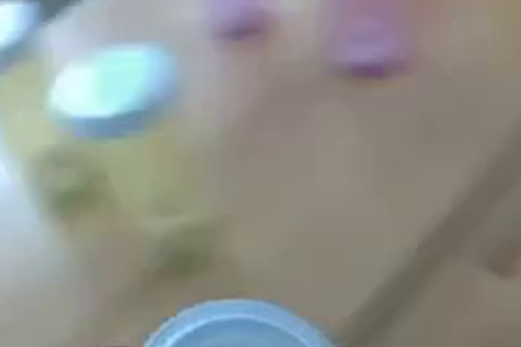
Operator: What distance separates the white cap at (117,87) from the camera? Give it in cm.
Robot: 15.8 cm or so.
Operator: How wide should I open the fingers to get around the white cap at (117,87)? Give it in cm.
Robot: It measures about 2.9 cm.
